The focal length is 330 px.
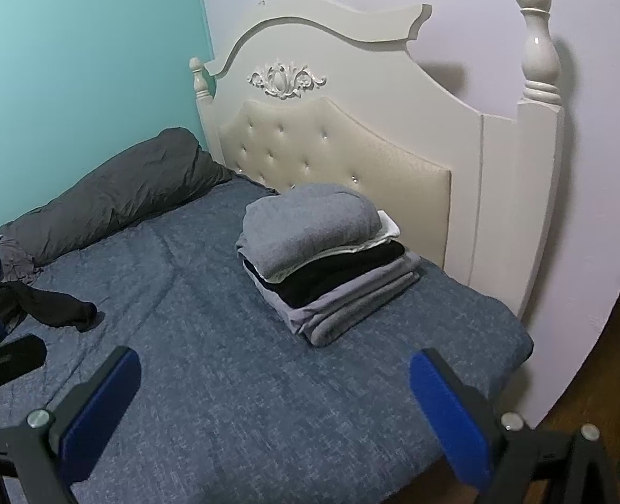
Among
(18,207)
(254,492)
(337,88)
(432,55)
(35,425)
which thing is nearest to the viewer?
(35,425)

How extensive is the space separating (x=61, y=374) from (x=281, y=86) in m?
0.93

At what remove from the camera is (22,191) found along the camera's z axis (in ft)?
3.30

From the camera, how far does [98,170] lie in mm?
1099

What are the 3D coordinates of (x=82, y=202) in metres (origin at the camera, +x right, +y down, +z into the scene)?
(-0.854, -0.196, 1.015)

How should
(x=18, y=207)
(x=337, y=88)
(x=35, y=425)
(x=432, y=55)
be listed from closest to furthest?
1. (x=35, y=425)
2. (x=432, y=55)
3. (x=337, y=88)
4. (x=18, y=207)

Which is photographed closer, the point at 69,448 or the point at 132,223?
the point at 69,448

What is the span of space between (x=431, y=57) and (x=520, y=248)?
405 millimetres

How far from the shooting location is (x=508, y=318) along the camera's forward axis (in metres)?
0.49

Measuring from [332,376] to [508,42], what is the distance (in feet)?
2.09

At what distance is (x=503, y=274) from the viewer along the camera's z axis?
0.53 m

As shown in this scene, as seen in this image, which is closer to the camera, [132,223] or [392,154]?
[392,154]

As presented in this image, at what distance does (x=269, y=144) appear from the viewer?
39.69 inches

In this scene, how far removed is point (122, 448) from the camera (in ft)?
1.28

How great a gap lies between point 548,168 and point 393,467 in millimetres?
467

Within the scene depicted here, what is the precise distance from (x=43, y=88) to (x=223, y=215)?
101.5cm

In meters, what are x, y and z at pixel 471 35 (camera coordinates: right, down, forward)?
(0.308, -0.393, 0.451)

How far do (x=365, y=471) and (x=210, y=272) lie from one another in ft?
2.01

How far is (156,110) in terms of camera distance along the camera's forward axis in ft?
4.17

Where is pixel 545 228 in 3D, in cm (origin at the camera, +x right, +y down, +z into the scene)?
(39.1, -4.1, 43.6)

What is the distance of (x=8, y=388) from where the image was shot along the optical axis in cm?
46.8

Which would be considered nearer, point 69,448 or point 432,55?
point 69,448

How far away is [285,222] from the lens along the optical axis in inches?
21.01
